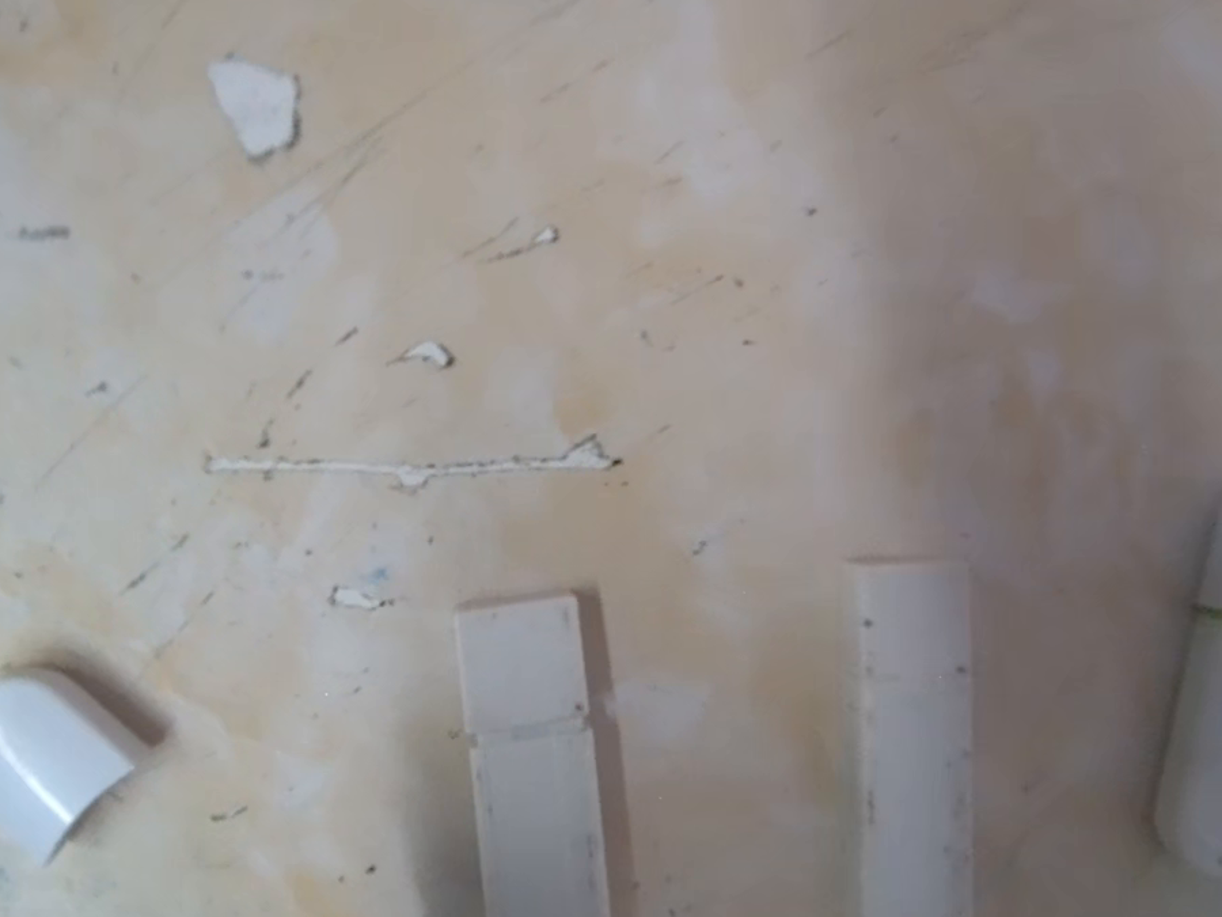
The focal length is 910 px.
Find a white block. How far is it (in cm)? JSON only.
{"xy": [519, 641], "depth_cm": 13.0}
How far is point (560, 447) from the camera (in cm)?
13.5
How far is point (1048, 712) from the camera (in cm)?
14.9
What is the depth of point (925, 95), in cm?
14.2
